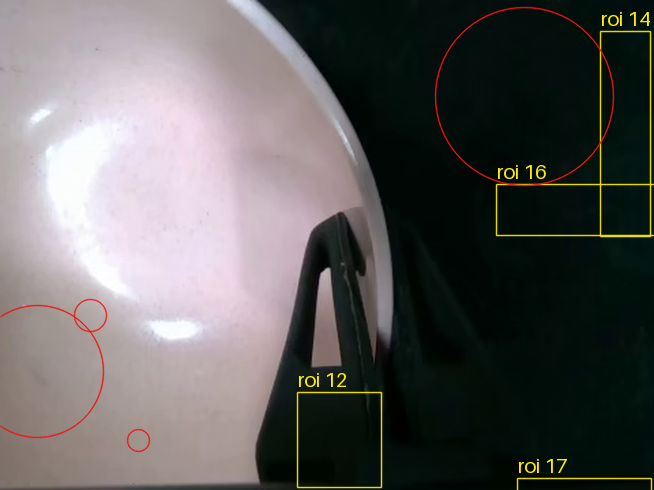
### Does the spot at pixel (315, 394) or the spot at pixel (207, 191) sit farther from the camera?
The spot at pixel (207, 191) is deeper.

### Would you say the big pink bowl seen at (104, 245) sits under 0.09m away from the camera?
No.

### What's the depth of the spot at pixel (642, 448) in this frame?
About 0.201m.

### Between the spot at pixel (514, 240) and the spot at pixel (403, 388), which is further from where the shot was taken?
The spot at pixel (514, 240) sits farther back.

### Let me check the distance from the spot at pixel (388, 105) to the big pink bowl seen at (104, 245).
About 0.103m apart.

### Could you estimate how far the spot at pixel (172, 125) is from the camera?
Its depth is about 0.127m.

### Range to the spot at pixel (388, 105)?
Depth: 0.134m.

